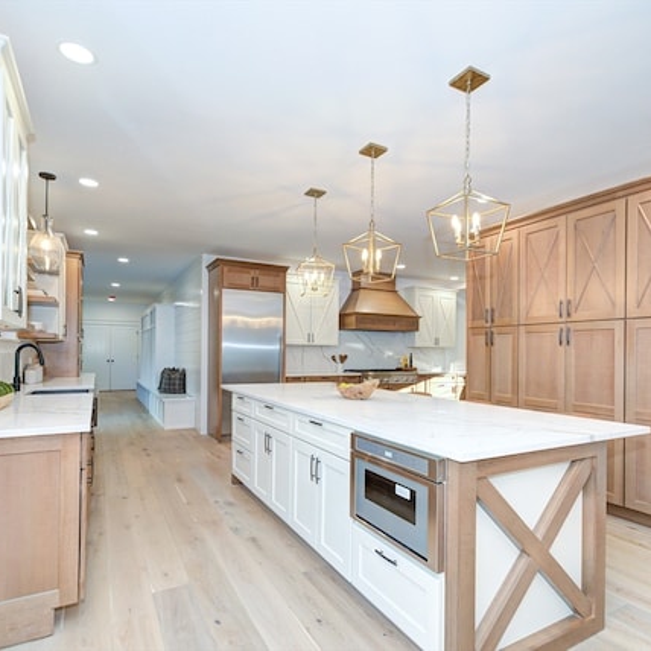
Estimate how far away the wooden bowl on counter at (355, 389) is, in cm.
304.3
